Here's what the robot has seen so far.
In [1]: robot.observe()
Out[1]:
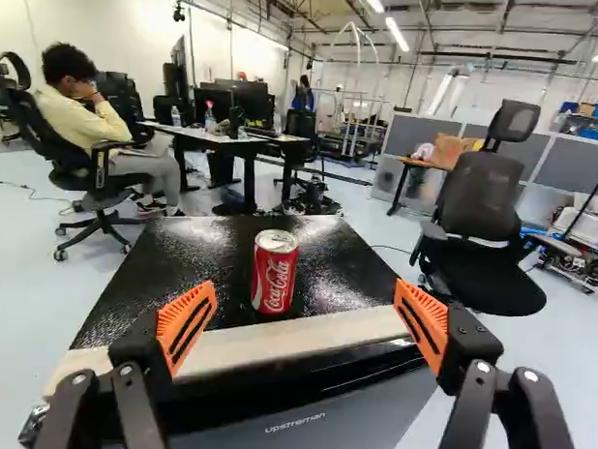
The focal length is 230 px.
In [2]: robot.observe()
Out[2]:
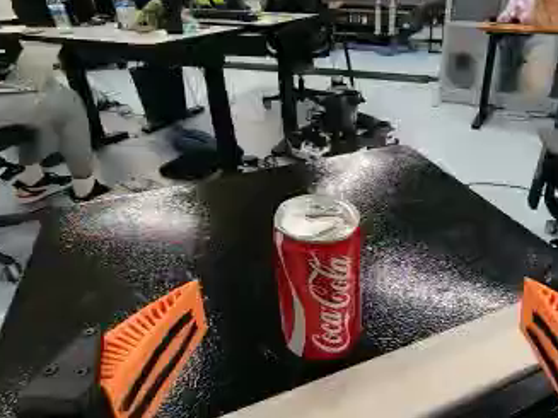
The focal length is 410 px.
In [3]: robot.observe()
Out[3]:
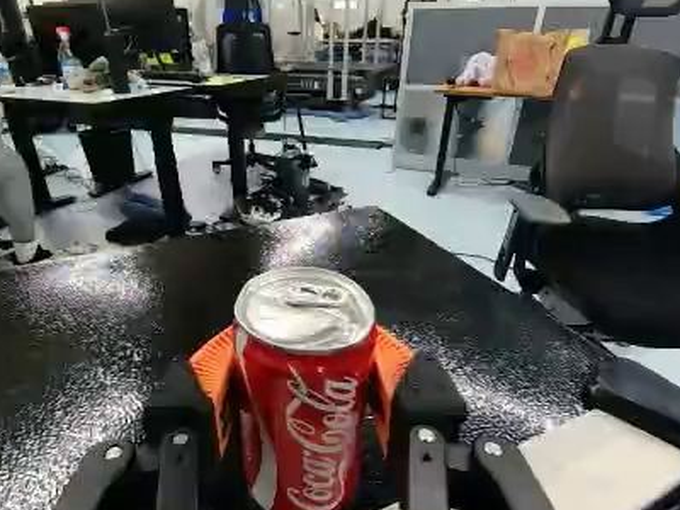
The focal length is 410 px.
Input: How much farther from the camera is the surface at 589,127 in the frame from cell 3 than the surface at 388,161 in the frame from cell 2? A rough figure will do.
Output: 27 inches
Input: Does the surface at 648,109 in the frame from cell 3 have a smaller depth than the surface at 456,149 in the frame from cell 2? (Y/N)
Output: Y
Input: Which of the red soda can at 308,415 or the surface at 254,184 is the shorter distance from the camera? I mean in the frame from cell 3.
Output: the red soda can at 308,415
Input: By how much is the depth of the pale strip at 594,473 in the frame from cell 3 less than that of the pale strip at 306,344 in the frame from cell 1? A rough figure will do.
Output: 2 inches
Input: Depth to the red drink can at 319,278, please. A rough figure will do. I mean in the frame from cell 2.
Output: 10 inches
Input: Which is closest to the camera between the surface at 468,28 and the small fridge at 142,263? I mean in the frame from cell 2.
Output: the small fridge at 142,263
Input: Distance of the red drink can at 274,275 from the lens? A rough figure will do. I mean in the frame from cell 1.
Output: 11 inches
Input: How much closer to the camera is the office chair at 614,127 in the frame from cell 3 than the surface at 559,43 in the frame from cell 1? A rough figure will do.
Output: 154 inches
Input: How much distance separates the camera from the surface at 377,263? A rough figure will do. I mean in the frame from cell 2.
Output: 15 inches
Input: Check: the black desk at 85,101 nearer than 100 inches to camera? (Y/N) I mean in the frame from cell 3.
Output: Y
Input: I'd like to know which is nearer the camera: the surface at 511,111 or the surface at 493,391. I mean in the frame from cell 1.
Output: the surface at 493,391
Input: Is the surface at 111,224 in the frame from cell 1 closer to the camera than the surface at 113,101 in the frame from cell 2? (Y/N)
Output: Y
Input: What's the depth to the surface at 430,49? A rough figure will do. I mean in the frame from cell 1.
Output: 248 inches
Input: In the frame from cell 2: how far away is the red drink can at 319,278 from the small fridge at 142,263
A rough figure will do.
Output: 8 inches
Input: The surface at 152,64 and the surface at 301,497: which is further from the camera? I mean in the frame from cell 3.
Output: the surface at 152,64
